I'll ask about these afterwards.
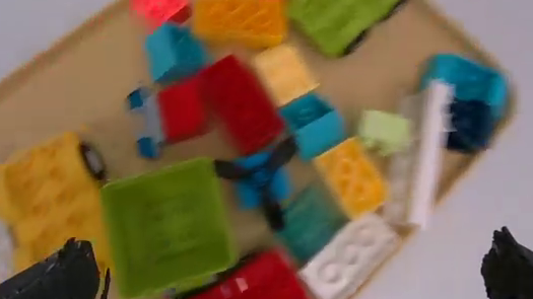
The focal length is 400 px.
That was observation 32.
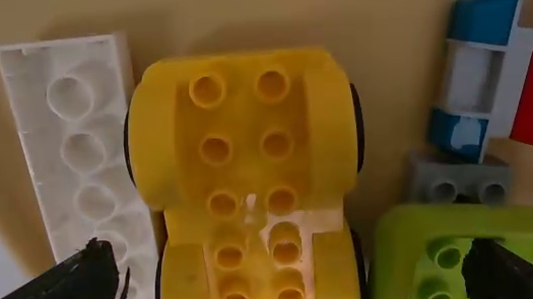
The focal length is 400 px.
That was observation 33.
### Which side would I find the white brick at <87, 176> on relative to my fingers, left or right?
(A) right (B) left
B

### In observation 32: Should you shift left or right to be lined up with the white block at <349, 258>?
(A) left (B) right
B

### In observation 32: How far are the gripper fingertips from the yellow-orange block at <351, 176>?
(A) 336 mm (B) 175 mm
B

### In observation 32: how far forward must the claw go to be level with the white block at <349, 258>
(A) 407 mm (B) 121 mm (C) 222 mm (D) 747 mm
B

